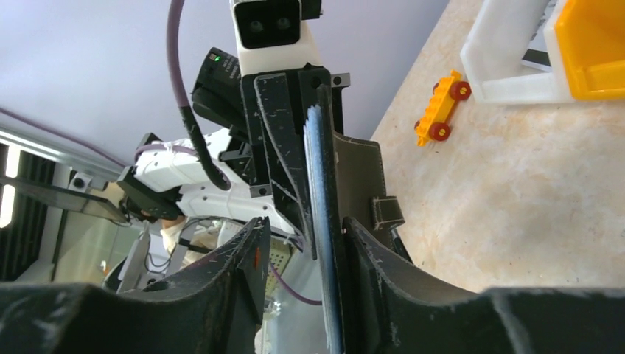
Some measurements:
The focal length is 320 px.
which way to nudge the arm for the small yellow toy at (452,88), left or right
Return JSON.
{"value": "right"}
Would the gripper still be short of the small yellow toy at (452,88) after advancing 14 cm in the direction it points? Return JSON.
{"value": true}
